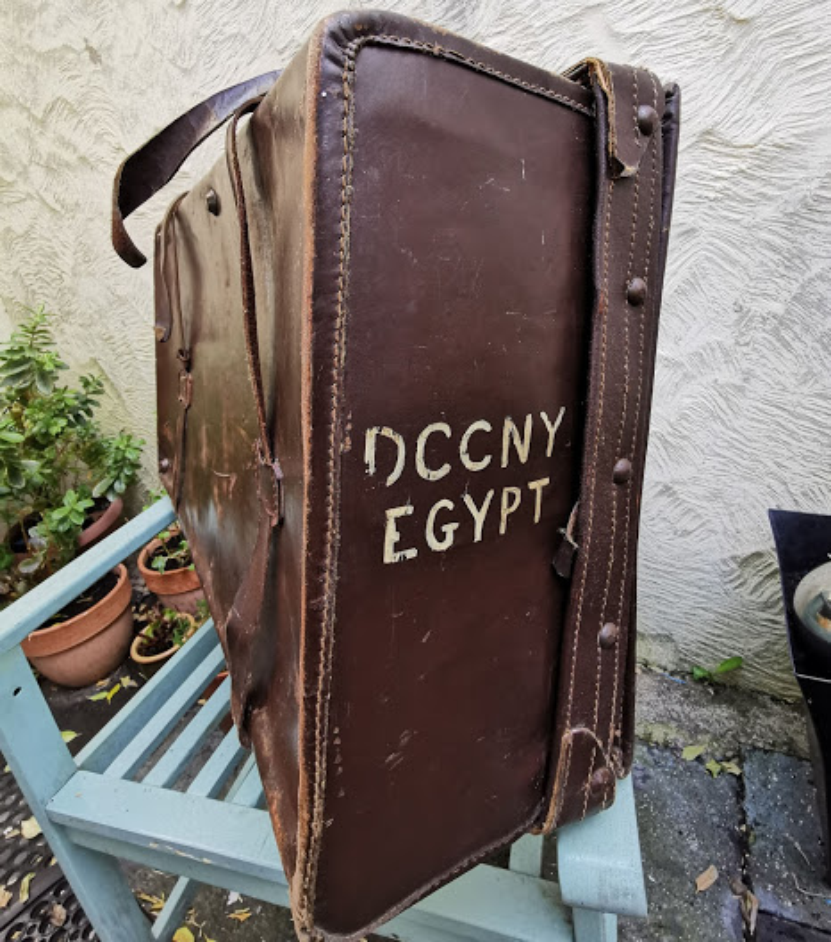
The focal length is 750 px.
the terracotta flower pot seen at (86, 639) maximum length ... 17.9 cm.
